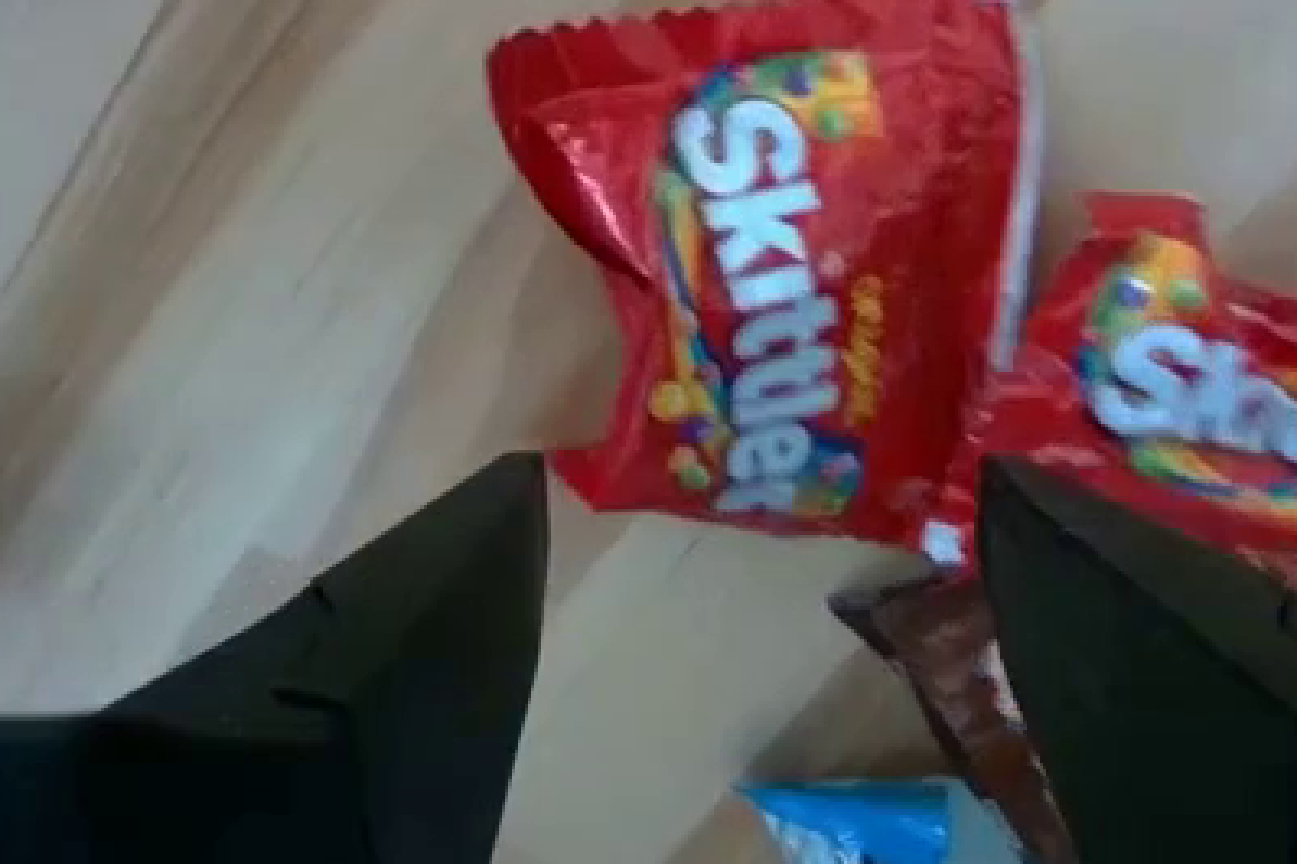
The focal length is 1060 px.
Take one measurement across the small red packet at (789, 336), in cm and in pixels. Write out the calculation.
Actual size ≈ 6.7 cm
Edge pixels: (751, 3), (812, 534)
Size in pixels = √((812 - 751)² + (534 - 3)²) = 534 px
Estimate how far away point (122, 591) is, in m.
0.150
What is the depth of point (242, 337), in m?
0.138
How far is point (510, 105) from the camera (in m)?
0.117
